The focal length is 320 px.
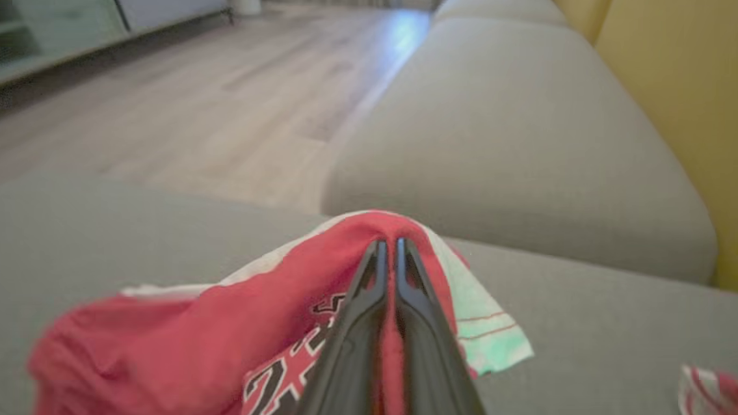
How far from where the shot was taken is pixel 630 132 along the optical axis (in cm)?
52.5

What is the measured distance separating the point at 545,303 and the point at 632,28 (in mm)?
1013

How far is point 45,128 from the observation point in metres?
1.360

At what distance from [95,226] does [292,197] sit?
24.76 inches

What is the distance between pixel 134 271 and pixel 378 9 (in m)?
3.395

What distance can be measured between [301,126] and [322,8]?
93.73 inches

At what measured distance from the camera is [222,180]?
1047mm

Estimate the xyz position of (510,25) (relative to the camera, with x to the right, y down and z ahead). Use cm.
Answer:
(47.9, -61.7, 107.3)

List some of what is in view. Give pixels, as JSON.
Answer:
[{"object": "garment", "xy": [185, 340]}]

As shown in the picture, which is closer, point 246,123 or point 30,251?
point 30,251

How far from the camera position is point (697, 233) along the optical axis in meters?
0.378

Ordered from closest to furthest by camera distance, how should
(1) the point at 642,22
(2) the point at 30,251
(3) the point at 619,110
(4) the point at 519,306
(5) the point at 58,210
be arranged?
(4) the point at 519,306 < (2) the point at 30,251 < (5) the point at 58,210 < (3) the point at 619,110 < (1) the point at 642,22

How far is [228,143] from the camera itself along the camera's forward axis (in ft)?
4.003

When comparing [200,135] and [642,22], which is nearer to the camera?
[642,22]

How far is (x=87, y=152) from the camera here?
1.203m

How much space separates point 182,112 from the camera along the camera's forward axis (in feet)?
4.705

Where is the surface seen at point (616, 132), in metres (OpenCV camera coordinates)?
(0.419, -0.128, 0.517)

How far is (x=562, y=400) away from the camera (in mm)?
193
